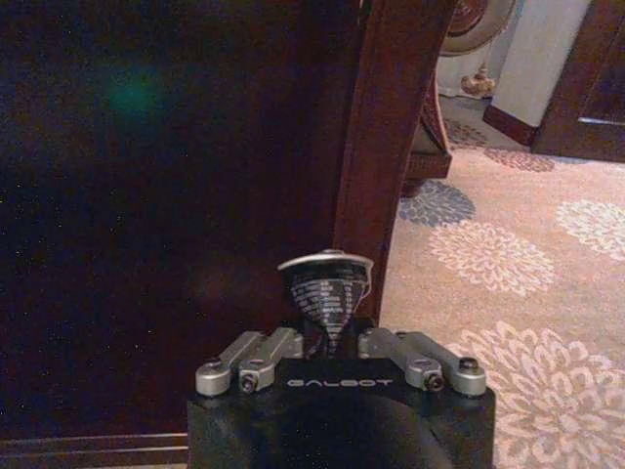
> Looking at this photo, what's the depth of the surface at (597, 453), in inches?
24.1 inches
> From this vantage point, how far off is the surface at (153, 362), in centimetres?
46.1 centimetres
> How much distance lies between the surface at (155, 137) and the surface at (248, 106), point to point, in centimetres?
8.6 centimetres
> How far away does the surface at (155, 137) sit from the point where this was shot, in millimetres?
336 millimetres
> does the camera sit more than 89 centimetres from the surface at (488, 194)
yes
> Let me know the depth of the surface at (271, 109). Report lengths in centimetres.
33.9 centimetres
